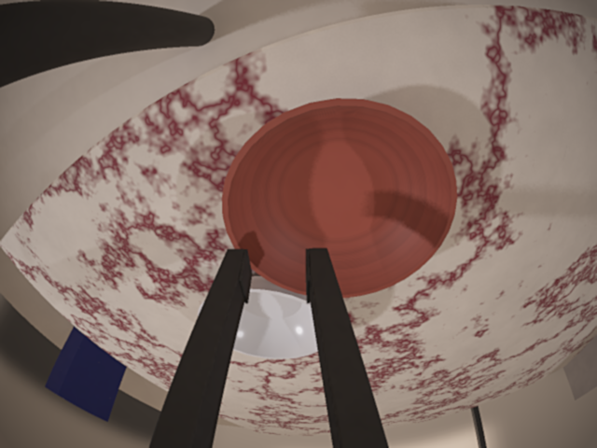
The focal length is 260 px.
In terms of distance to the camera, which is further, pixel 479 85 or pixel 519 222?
pixel 519 222

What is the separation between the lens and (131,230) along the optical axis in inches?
7.02

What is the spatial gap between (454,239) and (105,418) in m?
2.75

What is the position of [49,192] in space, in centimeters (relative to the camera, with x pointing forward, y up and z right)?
(15.9, 2.7, -21.9)

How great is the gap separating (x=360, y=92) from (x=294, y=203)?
7.2 centimetres

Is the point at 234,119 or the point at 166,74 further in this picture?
the point at 166,74

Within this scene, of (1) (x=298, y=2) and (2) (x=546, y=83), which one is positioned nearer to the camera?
(2) (x=546, y=83)

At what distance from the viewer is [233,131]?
0.433 feet

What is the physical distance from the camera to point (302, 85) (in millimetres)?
116

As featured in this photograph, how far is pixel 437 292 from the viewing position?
0.21 m

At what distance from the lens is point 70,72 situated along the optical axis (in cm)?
57.1

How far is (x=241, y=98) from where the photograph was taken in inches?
4.77

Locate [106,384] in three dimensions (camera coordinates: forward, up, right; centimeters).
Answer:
(160.7, -141.8, -169.9)

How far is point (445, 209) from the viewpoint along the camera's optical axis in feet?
0.40

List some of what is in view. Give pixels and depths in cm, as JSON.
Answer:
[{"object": "bowl", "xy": [340, 195], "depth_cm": 14.9}]

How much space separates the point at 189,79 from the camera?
635 mm

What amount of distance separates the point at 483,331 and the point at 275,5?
0.79 meters

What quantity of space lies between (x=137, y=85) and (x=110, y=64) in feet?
0.44
